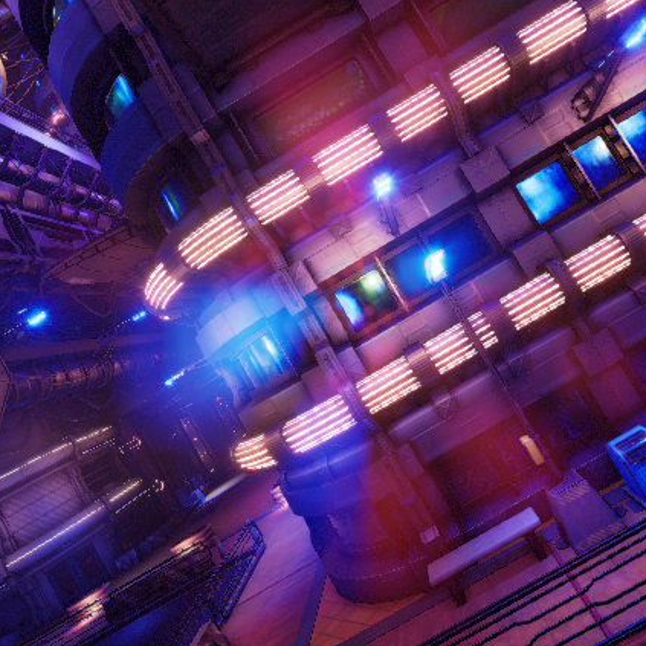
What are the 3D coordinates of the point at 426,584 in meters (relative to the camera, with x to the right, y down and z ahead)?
(2.29, 5.60, 10.81)

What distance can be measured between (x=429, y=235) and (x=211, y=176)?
5.24 meters

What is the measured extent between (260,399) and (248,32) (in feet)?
27.9

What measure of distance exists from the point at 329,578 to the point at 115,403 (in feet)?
97.7

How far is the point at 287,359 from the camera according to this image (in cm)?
1149

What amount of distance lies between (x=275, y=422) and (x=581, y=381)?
23.6 ft

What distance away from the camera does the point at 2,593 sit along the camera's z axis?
32.7 m

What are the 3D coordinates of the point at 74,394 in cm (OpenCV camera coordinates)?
(-1322, 371, 2780)

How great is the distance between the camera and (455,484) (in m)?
11.6

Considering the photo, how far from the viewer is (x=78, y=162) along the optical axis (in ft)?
73.7

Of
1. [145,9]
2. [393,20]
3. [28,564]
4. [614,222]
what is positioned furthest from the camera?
[28,564]

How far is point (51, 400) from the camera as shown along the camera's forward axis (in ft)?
86.3

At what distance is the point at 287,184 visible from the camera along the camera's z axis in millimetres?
10336

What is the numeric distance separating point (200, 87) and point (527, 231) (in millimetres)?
8299

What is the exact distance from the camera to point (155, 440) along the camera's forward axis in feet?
144

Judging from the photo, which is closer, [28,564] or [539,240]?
[539,240]

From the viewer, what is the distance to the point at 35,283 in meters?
21.8

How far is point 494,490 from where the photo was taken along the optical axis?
37.0ft

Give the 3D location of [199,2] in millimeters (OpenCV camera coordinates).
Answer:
(-2359, -6204, 9255)

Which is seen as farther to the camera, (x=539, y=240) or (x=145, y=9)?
(x=539, y=240)

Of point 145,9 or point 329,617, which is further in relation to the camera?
point 329,617

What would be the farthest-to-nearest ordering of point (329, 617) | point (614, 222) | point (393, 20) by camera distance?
point (329, 617) > point (393, 20) > point (614, 222)

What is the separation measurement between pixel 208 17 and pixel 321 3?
2713 millimetres
